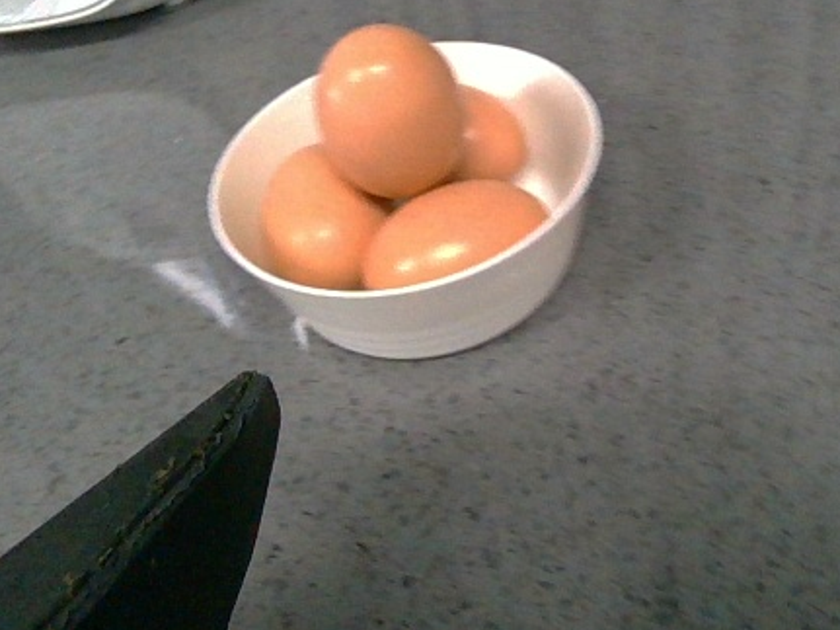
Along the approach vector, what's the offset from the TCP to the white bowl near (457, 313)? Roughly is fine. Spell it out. Nine centimetres
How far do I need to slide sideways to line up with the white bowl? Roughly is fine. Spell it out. Left two centimetres
